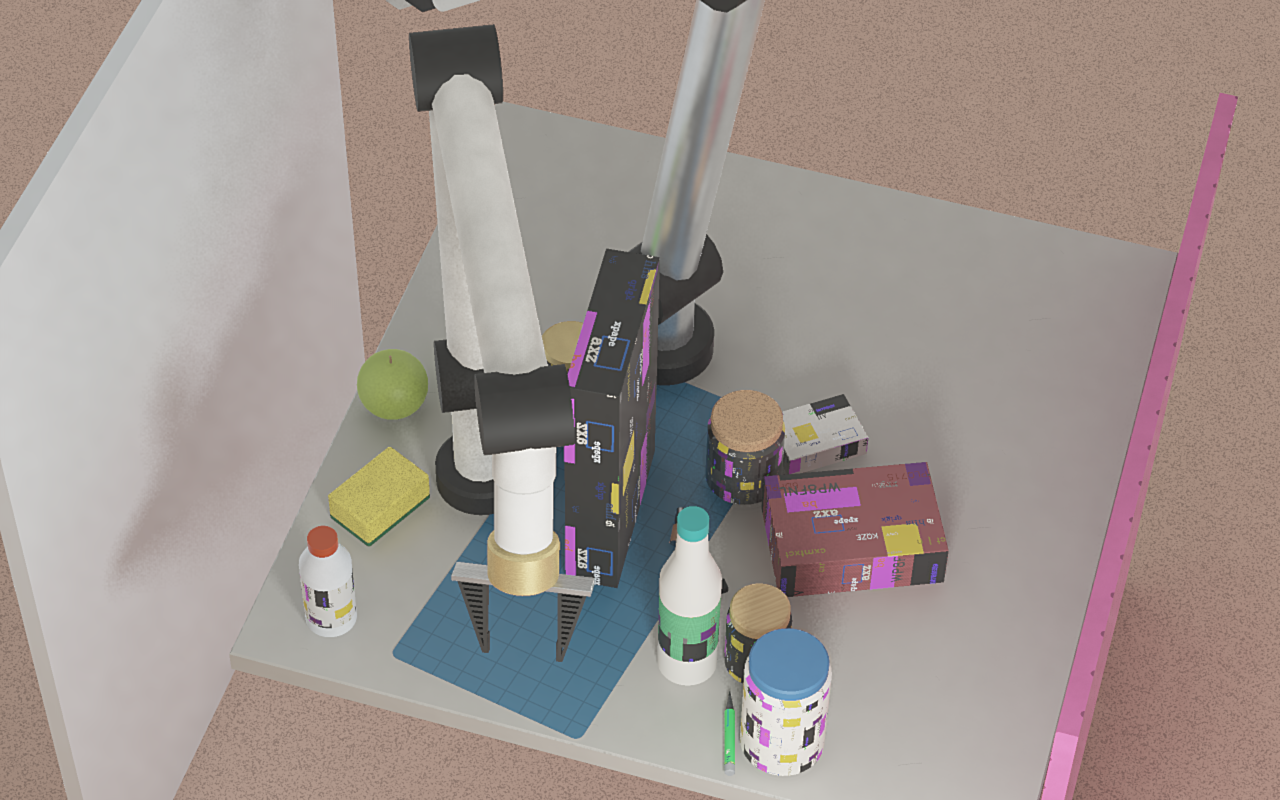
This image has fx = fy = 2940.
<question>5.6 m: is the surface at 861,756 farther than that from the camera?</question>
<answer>no</answer>
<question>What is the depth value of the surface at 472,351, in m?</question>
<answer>2.91 m</answer>
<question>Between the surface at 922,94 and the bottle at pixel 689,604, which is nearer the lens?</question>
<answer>the bottle at pixel 689,604</answer>
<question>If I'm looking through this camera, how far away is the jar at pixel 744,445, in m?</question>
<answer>3.00 m</answer>
